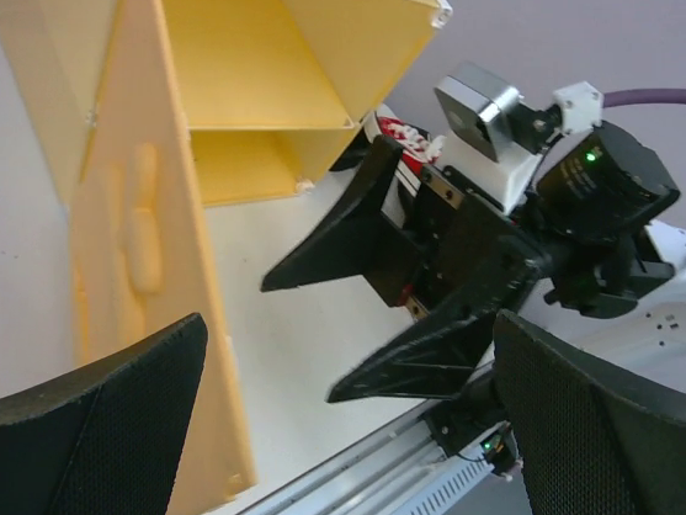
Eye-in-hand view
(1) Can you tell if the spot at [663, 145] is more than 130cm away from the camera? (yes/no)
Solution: No
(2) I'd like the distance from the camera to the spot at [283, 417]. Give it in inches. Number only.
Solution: 22.8
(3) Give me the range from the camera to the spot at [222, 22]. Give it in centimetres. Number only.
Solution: 63.9
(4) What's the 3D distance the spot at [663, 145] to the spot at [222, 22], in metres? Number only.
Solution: 0.685
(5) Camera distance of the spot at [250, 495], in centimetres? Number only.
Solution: 51.6
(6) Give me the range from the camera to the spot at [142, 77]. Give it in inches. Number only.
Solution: 13.0
